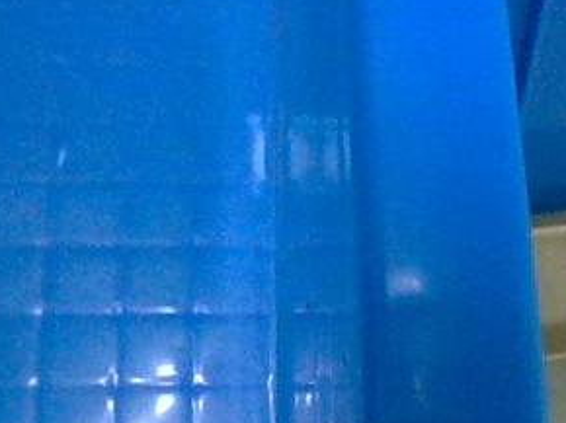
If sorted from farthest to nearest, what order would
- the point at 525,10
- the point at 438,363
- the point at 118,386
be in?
1. the point at 525,10
2. the point at 118,386
3. the point at 438,363

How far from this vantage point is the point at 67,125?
0.810ft

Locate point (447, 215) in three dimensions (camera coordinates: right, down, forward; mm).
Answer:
(15, 0, 70)

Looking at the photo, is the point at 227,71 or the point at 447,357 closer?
the point at 447,357

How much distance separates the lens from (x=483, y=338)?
6.6 cm

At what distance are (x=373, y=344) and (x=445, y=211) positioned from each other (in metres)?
0.01

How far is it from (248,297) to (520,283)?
0.16 metres

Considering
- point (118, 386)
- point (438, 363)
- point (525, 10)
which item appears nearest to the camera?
point (438, 363)

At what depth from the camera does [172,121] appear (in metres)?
0.25

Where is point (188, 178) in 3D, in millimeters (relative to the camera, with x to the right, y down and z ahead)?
(-28, -10, 242)

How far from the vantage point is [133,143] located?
0.25m

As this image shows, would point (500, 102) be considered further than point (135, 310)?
No

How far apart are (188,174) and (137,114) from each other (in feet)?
0.08

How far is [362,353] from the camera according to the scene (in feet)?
0.22

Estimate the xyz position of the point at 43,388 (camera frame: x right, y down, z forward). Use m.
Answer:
(-0.065, 0.049, 0.214)

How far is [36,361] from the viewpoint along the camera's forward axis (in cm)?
21.8

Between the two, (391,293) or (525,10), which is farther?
(525,10)

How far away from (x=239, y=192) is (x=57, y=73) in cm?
6.8

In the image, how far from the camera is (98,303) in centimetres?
22.6

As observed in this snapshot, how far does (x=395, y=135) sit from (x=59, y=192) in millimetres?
182

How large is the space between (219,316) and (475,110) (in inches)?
6.32

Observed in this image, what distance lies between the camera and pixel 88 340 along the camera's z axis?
221mm

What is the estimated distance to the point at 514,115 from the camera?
0.07 meters
